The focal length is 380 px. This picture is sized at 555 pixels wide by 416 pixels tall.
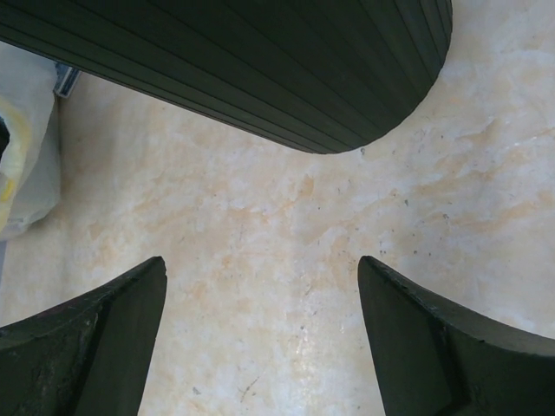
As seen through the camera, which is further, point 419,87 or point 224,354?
point 224,354

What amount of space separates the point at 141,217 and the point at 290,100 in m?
0.321

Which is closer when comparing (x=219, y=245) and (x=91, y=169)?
(x=219, y=245)

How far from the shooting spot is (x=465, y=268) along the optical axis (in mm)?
249

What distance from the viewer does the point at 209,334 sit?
14.63 inches

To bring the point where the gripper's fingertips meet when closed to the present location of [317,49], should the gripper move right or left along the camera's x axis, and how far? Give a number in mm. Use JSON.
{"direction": "right", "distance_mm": 26}

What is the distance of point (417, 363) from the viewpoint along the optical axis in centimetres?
9.0

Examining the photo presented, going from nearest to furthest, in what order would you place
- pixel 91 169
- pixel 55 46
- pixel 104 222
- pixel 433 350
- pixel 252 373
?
pixel 433 350
pixel 55 46
pixel 252 373
pixel 104 222
pixel 91 169

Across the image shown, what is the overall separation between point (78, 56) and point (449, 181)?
235mm

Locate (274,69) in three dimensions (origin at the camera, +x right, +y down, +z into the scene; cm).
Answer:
(-0.2, -6.6, 18.0)

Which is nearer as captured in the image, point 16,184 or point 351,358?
point 351,358

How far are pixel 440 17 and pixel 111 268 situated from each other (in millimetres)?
456

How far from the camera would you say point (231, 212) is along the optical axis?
379 mm

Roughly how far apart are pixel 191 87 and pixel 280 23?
1.99 inches

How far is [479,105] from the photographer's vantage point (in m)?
0.259

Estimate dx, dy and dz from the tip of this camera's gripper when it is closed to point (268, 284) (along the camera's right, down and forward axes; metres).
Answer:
(-0.002, 0.048, 0.190)

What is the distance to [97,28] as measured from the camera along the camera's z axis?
0.131 meters

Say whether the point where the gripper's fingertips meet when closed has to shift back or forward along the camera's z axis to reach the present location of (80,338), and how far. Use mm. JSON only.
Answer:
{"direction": "back", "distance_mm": 70}

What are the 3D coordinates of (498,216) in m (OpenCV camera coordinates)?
(0.142, 0.005, 0.243)

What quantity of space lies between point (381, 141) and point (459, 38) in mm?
91

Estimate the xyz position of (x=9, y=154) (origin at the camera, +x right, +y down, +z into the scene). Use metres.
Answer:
(-0.302, -0.060, 0.413)

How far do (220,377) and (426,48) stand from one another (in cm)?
32.4

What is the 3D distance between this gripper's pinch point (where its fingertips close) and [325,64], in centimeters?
10.9

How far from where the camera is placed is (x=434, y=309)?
0.090m

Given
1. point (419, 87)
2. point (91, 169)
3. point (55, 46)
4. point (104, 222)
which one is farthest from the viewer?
point (91, 169)

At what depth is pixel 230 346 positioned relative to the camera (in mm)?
354

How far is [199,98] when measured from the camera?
188mm
